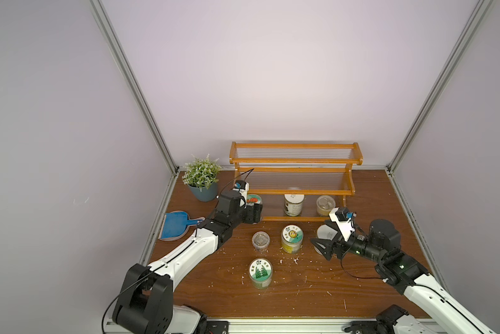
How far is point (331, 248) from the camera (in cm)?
63.0
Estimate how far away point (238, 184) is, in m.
0.759
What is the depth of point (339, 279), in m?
0.864
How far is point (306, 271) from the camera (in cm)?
88.6
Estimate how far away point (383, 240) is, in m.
0.557
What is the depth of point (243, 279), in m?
0.861
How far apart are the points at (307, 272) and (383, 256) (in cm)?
38.5
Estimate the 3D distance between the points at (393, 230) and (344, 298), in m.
0.394
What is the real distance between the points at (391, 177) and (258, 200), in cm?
79.4
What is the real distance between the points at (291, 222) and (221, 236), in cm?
46.1
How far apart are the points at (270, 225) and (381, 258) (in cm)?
52.8
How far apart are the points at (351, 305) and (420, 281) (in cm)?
35.8
